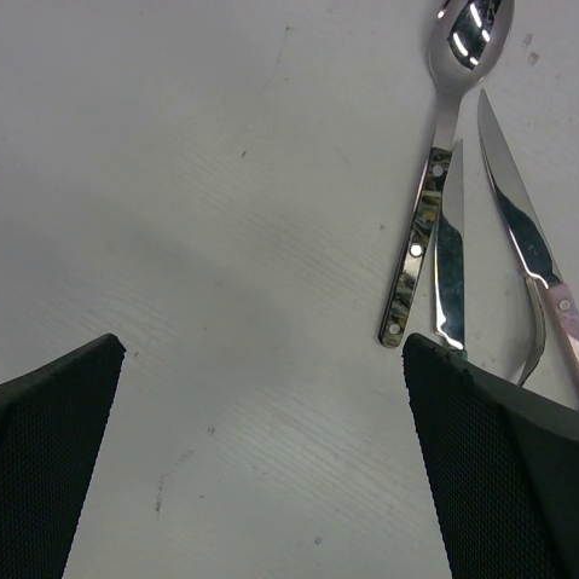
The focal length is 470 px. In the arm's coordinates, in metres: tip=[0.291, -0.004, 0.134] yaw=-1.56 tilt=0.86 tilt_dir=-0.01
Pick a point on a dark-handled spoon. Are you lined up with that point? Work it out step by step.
Dark-handled spoon: pixel (438, 180)
Where the gripper would land if it went straight down: (257, 338)
Offset right in the picture ~ 0.100 m
Offset up in the picture ~ 0.090 m
Picture right, in the arm's axes = (cos(yaw), sin(yaw)) = (cos(-1.56), sin(-1.56)) = (0.011, -1.000)
Picture up, in the arm's axes = (-sin(yaw), cos(yaw)) = (1.000, 0.011)
Move = offset right * picture right + offset up * picture up = 0.100 * (0.011, -1.000) + 0.090 * (1.000, 0.011) = (0.091, -0.099) m
Goal = tip + move = (0.291, -0.004) + (0.091, -0.099) = (0.382, -0.103) m
Distance to move = sqrt(0.091**2 + (-0.099)**2) = 0.134 m
Lined up (within 0.02 m)? 0.134 >= 0.02, so no
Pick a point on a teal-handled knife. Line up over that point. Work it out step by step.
Teal-handled knife: pixel (450, 266)
Where the gripper would land if it went straight down: (257, 338)
Offset right in the picture ~ 0.110 m
Offset up in the picture ~ 0.043 m
Picture right, in the arm's axes = (cos(yaw), sin(yaw)) = (cos(-1.56), sin(-1.56)) = (0.011, -1.000)
Picture up, in the arm's axes = (-sin(yaw), cos(yaw)) = (1.000, 0.011)
Move = offset right * picture right + offset up * picture up = 0.110 * (0.011, -1.000) + 0.043 * (1.000, 0.011) = (0.044, -0.110) m
Goal = tip + move = (0.291, -0.004) + (0.044, -0.110) = (0.335, -0.114) m
Distance to move = sqrt(0.044**2 + (-0.110)**2) = 0.118 m
Already lined up (within 0.02 m)? 0.118 >= 0.02, so no
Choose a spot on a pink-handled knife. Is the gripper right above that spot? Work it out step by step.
Pink-handled knife: pixel (540, 266)
Where the gripper would land if it went straight down: (257, 338)
Offset right in the picture ~ 0.163 m
Offset up in the picture ~ 0.043 m
Picture right, in the arm's axes = (cos(yaw), sin(yaw)) = (cos(-1.56), sin(-1.56)) = (0.011, -1.000)
Picture up, in the arm's axes = (-sin(yaw), cos(yaw)) = (1.000, 0.011)
Move = offset right * picture right + offset up * picture up = 0.163 * (0.011, -1.000) + 0.043 * (1.000, 0.011) = (0.045, -0.163) m
Goal = tip + move = (0.291, -0.004) + (0.045, -0.163) = (0.336, -0.167) m
Distance to move = sqrt(0.045**2 + (-0.163)**2) = 0.169 m
Lined up (within 0.02 m)? 0.169 >= 0.02, so no
